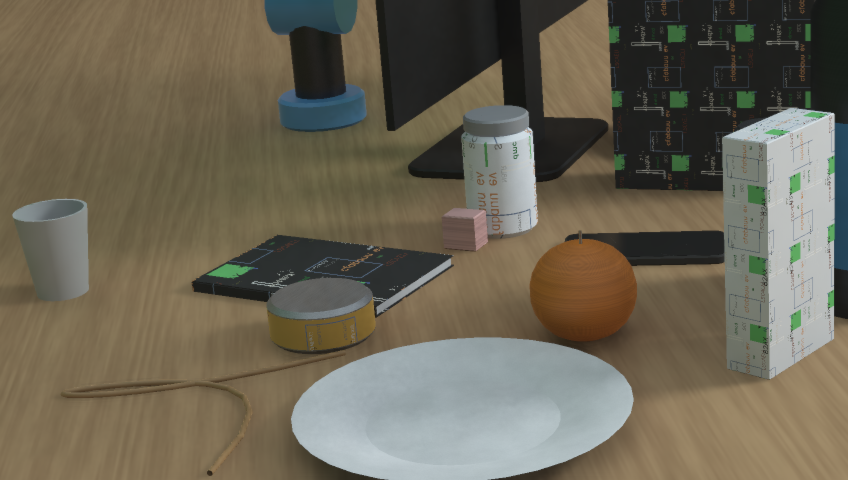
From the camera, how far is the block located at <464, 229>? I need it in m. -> 1.45 m
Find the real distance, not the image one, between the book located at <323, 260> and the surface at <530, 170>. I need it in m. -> 0.21 m
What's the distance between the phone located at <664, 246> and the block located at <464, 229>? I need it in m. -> 0.18 m
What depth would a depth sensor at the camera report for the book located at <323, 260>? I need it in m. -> 1.44 m
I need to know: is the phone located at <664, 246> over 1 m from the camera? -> yes
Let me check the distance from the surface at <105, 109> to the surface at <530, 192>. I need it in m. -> 0.82 m
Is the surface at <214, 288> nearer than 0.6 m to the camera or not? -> no
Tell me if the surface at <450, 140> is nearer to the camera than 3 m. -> yes
